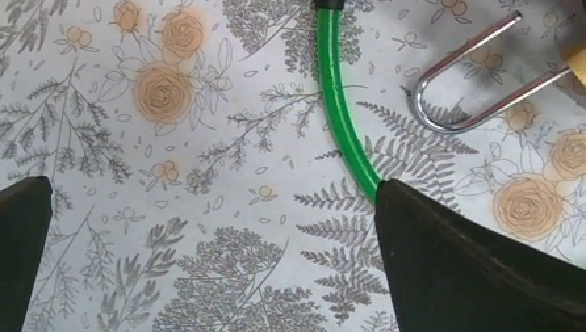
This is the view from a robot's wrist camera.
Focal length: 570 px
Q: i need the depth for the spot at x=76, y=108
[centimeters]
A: 36.5 centimeters.
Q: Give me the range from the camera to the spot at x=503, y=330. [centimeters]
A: 9.0 centimeters.
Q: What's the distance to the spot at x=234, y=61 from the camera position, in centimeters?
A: 35.6 centimeters.
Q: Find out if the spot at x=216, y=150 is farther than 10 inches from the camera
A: Yes.
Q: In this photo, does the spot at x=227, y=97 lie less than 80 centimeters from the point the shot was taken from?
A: Yes.
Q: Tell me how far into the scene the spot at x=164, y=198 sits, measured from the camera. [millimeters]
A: 374 millimeters.
